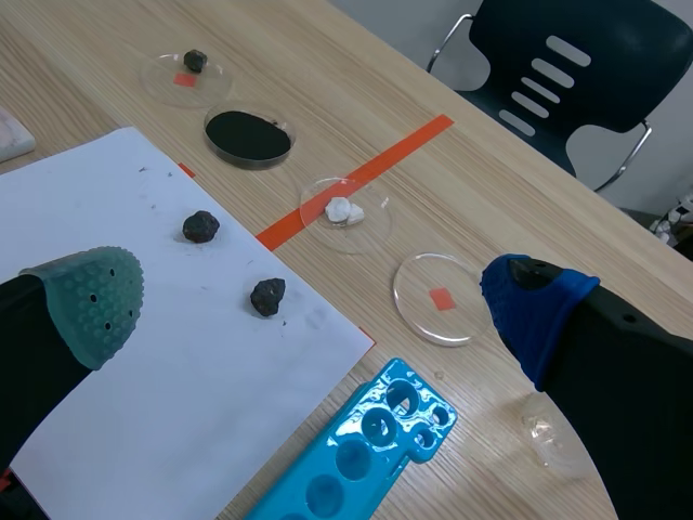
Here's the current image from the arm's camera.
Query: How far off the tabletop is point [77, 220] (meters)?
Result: 0.000 m.
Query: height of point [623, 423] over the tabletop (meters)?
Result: 0.238 m.
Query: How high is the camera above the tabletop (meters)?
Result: 0.299 m.
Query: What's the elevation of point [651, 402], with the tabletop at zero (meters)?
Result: 0.246 m.
